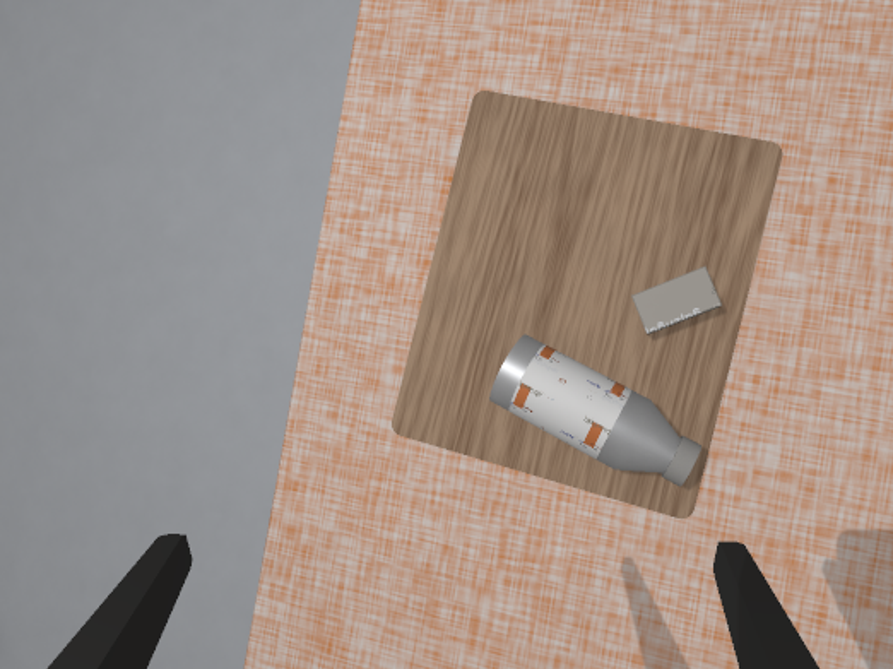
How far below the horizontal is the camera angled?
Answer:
73 degrees.
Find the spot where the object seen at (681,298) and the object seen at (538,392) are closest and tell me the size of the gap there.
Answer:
37 millimetres.
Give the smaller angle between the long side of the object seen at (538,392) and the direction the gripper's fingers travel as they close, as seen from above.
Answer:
27 degrees.
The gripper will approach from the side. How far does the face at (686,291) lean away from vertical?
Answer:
90 degrees.
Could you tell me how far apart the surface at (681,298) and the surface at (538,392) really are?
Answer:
113 millimetres.
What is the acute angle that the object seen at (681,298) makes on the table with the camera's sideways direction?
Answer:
21 degrees.
